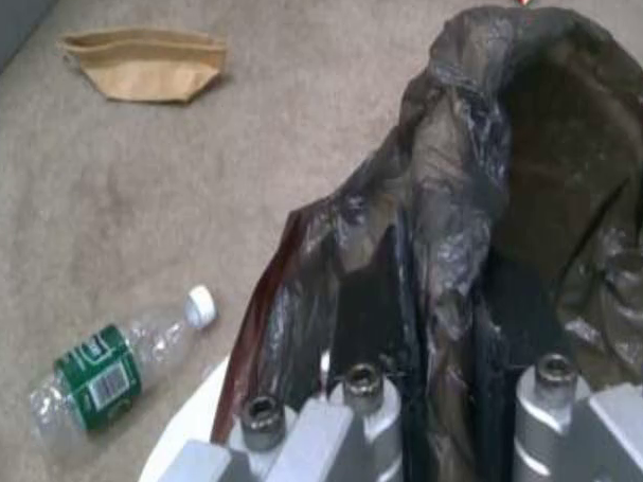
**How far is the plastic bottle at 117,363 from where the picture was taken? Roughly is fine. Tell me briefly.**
51 centimetres.

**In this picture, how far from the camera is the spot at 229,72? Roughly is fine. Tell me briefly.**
82 centimetres, roughly.

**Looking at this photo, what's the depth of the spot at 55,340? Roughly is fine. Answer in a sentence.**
It's 58 centimetres away.

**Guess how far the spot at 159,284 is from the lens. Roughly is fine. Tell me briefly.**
Somewhere near 62 centimetres.

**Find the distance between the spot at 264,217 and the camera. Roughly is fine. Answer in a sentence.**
The camera is 68 centimetres from the spot at 264,217.

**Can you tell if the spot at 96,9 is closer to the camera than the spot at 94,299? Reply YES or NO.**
NO

